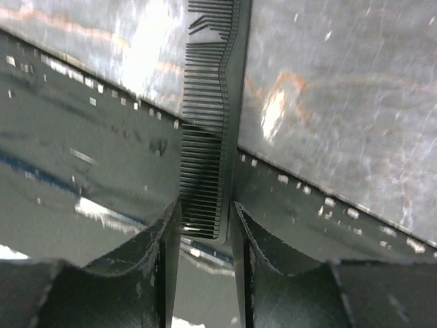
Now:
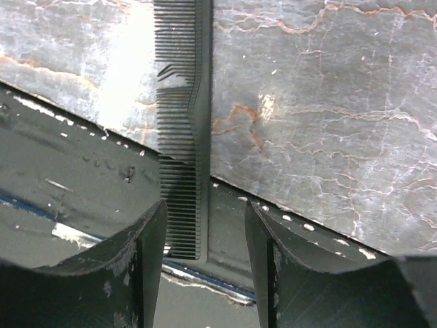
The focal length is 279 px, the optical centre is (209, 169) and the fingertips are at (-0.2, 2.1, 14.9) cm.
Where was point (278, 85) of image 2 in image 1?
[332, 49]
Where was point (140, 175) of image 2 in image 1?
[172, 149]
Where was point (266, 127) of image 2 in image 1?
[315, 98]
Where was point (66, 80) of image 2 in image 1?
[98, 39]
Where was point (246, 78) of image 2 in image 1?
[297, 41]
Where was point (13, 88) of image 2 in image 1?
[41, 48]
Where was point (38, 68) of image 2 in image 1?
[68, 24]
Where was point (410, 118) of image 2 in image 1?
out of view
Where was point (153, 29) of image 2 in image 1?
out of view
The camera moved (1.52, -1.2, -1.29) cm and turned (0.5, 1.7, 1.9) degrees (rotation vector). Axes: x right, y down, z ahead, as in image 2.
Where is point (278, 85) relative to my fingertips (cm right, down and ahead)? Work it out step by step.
Same point in image 1: (332, 49)
Lens distortion: small
With the camera's turn undone = (332, 49) rotated by (-0.5, -1.7, -1.9) degrees = (318, 50)
Parallax in x = 318 - 278 = 40 px
Pixels from centre = 318 - 209 = 109 px
Depth = (focal length * move right - pixels from centre * move ahead) / parallax = (279 * 1.52 - 109 * (-1.29)) / 40 = (424.08 - (-140.61)) / 40 = 564.69 / 40 = 14.1 cm
Right of the camera = (x - centre x) * depth / focal length = (278 - 209) * 14.1 / 279 = 3.5 cm
Down from the camera = (y - centre y) * depth / focal length = (85 - 169) * 14.1 / 279 = -4.2 cm
Offset = (right, down, depth) - fingertips = (3.5, -4.2, 14.1) - (-0.2, 2.1, 14.9) = (3.7, -6.3, -0.8) cm
Between the fingers? no
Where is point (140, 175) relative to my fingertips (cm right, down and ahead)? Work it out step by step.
Same point in image 1: (172, 149)
Lens distortion: small
With the camera's turn undone = (172, 149) rotated by (-0.5, -1.7, -1.9) degrees = (163, 153)
Parallax in x = 163 - 140 = 23 px
Pixels from centre = 163 - 209 = -46 px
Depth = (focal length * move right - pixels from centre * move ahead) / parallax = (279 * 1.52 - (-46) * (-1.29)) / 23 = (424.08 - 59.34) / 23 = 364.74 / 23 = 15.9 cm
Right of the camera = (x - centre x) * depth / focal length = (140 - 209) * 15.9 / 279 = -3.9 cm
Down from the camera = (y - centre y) * depth / focal length = (175 - 169) * 15.9 / 279 = 0.3 cm
Offset = (right, down, depth) - fingertips = (-3.9, 0.3, 15.9) - (-0.2, 2.1, 14.9) = (-3.7, -1.8, 1.0) cm
Between the fingers? no
